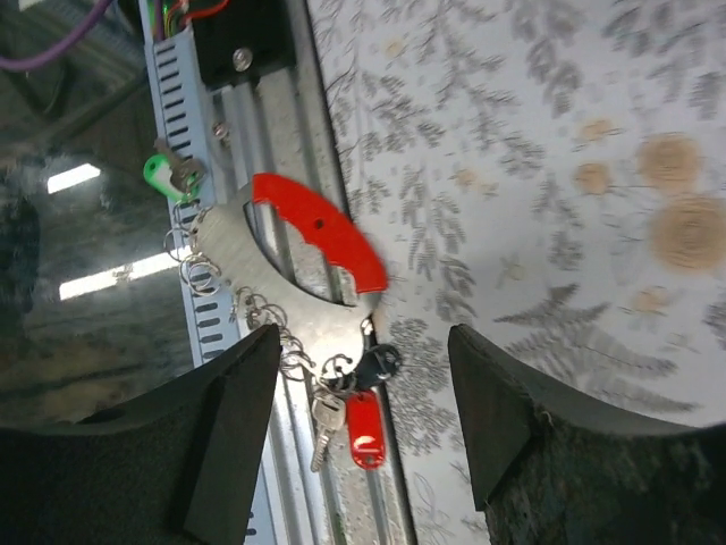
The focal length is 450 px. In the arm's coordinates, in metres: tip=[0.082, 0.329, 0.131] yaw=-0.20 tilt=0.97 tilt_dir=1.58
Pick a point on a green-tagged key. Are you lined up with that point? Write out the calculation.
Green-tagged key: pixel (157, 169)
Where the gripper would land if lowered straight down: (428, 321)
Error right in the image ≈ -0.194 m
Error up in the image ≈ 0.108 m
Image right, in the arm's axes = (cos(yaw), sin(yaw)) = (cos(-0.20), sin(-0.20)) = (0.980, -0.199)
Image up, in the arm's axes = (-sin(yaw), cos(yaw)) = (0.199, 0.980)
Move = error right × image right + error up × image up = -0.194 × (0.980, -0.199) + 0.108 × (0.199, 0.980) = (-0.169, 0.144) m
New position = tip + move = (0.082, 0.329) + (-0.169, 0.144) = (-0.087, 0.473) m
Length of the move = √((-0.169)² + 0.144²) = 0.222 m
Lined up (within 0.02 m)? 0.222 ≥ 0.02, so no
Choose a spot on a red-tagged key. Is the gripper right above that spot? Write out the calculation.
Red-tagged key: pixel (364, 409)
Where the gripper would land if lowered straight down: (428, 321)
Error right in the image ≈ -0.039 m
Error up in the image ≈ -0.055 m
Image right, in the arm's axes = (cos(yaw), sin(yaw)) = (cos(-0.20), sin(-0.20)) = (0.980, -0.199)
Image up, in the arm's axes = (-sin(yaw), cos(yaw)) = (0.199, 0.980)
Move = error right × image right + error up × image up = -0.039 × (0.980, -0.199) + (-0.055) × (0.199, 0.980) = (-0.049, -0.046) m
New position = tip + move = (0.082, 0.329) + (-0.049, -0.046) = (0.033, 0.283) m
Length of the move = √((-0.049)² + (-0.046)²) = 0.067 m
Lined up (within 0.02 m)? 0.067 ≥ 0.02, so no
